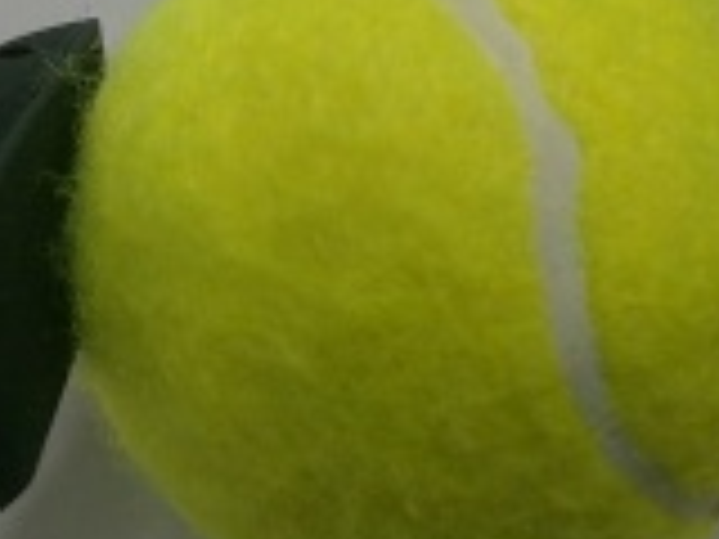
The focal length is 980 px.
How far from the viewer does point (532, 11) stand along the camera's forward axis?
74 millimetres

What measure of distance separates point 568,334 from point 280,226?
2.3 centimetres

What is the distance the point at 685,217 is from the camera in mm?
73

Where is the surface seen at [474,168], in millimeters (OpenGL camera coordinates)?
(8, 7, -71)

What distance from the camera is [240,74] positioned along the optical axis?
0.08 metres

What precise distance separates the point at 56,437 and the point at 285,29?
6.2 cm

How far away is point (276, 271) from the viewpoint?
0.243ft

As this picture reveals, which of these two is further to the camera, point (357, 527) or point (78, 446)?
point (78, 446)

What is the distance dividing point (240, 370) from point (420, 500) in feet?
0.06

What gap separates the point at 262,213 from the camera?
0.244ft

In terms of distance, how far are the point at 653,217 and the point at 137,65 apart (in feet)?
0.15

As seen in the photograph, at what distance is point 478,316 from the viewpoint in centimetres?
7.1

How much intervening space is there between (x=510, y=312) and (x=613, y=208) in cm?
1.1

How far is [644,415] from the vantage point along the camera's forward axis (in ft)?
0.24

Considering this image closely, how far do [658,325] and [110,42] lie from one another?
90 mm

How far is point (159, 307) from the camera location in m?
0.08

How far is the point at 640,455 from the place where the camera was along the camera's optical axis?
0.07m

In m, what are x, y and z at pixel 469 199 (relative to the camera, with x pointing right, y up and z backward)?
(0.008, 0.005, -0.071)

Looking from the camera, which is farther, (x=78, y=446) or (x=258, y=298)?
(x=78, y=446)

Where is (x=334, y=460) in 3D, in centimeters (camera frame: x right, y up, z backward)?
(-0.2, -1.4, -7.5)
